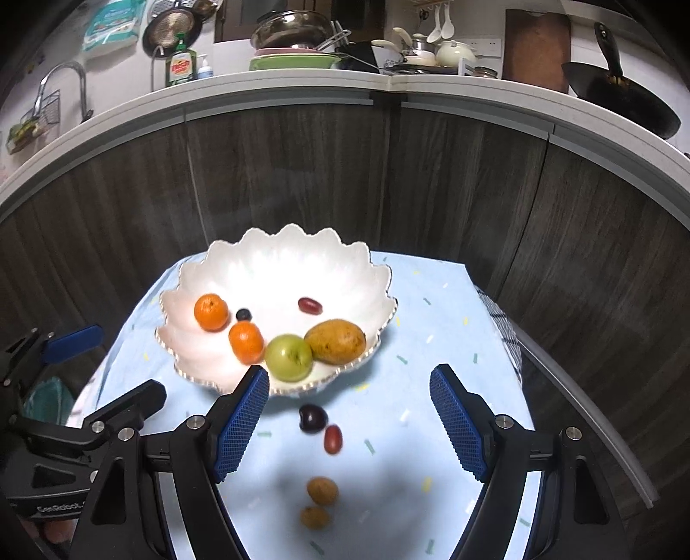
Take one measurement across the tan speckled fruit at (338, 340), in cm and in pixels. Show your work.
Actual span ≈ 5.4 cm
Endpoints: (313, 353), (360, 329)
Apparent span = sqrt((360 - 313)^2 + (353 - 329)^2) = 53 px
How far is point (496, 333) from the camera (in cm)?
31.3
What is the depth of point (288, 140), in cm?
44.9
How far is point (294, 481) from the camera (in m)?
0.188
